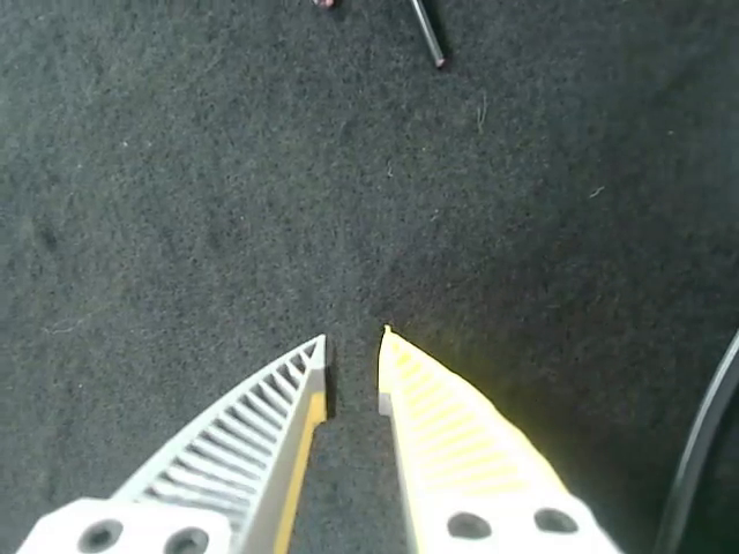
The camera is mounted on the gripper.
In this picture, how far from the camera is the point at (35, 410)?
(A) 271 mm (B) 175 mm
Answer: B
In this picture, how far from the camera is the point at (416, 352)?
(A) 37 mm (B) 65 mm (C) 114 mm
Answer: C
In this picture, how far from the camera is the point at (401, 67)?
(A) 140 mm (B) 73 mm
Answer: A
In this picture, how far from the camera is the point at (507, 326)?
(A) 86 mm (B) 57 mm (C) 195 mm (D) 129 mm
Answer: D
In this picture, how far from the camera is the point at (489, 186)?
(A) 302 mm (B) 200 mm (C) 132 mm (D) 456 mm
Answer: C
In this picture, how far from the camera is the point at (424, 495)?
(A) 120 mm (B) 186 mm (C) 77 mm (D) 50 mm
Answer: C
